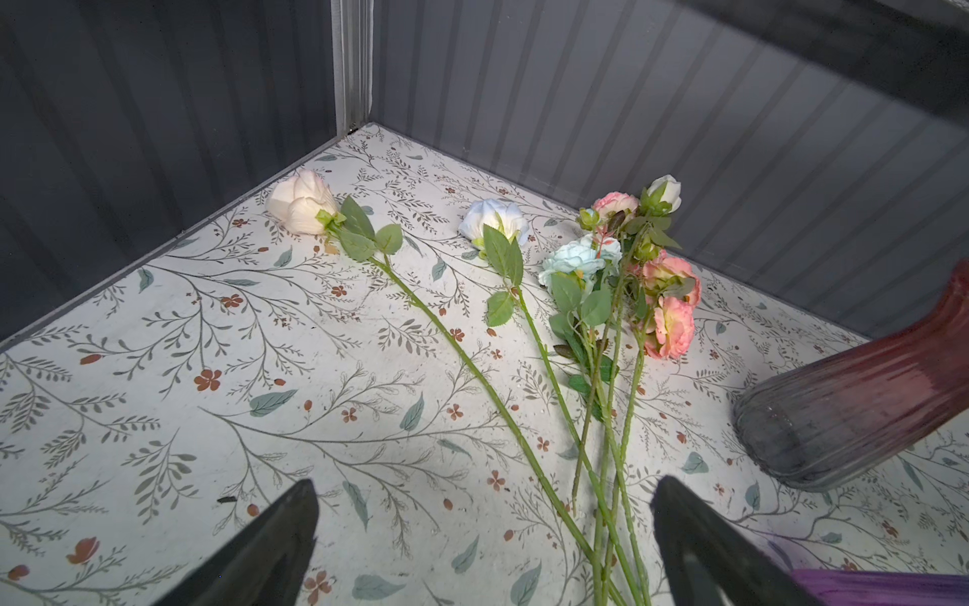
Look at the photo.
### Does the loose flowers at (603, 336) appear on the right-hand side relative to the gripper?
Yep

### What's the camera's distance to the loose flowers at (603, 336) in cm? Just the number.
36.5

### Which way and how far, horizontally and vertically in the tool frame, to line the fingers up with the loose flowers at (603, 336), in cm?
right 13.1; down 10.5

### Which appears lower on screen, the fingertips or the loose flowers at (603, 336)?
The fingertips

